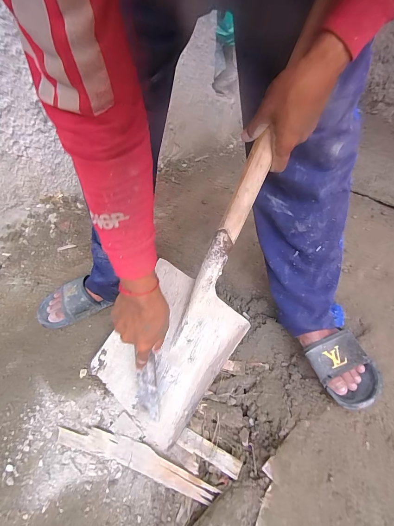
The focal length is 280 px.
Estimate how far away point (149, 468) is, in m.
0.500
